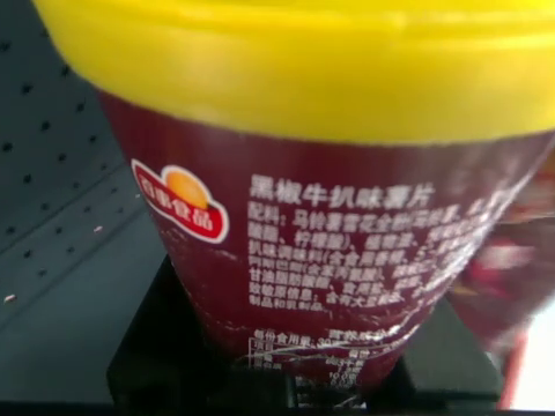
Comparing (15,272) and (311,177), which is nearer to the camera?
(311,177)

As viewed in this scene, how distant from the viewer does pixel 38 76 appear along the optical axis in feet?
0.66

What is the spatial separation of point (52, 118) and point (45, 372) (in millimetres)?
161

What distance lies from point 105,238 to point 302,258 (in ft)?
0.96

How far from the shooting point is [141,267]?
291 mm

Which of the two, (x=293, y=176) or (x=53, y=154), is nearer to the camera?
(x=293, y=176)

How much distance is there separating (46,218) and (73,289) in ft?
0.20

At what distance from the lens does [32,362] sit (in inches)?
9.30

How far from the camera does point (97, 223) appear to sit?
0.942 ft

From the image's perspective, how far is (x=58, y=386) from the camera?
0.753 ft

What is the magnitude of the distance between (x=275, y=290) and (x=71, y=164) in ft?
0.78

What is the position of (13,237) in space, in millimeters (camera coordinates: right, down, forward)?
(-167, 19, 230)

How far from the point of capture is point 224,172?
0.132 feet

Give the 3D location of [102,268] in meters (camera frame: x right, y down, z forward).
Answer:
(-0.135, 0.047, 0.286)

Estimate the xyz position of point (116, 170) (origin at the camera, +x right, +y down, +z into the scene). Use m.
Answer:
(-0.122, -0.029, 0.282)

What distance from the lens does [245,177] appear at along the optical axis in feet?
0.13

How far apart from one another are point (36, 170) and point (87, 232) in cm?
7.1

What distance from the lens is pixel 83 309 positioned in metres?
0.26

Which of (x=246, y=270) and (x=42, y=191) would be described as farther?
(x=42, y=191)

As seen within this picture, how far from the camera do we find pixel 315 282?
0.166 ft
